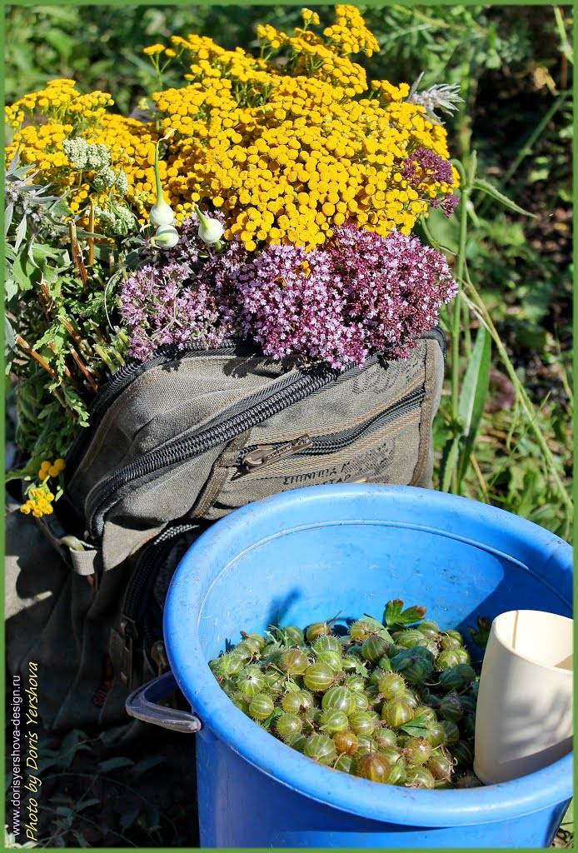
> What does the pile of gooseberries at pixel x=362, y=696 measure lengthwise? Answer in a sentence.
That's around 18.0 cm.
> How much distance separates the camera from the canvas backpack at pixel x=196, y=480? Tell me briefly.
Maybe 95.0 cm.
> Measure the straight-line distance from the backpack zipper at pixel x=204, y=438 to the pile of gooseberries at pixel x=362, y=696. Answer in a sentence.
It comes to 20.8 cm.
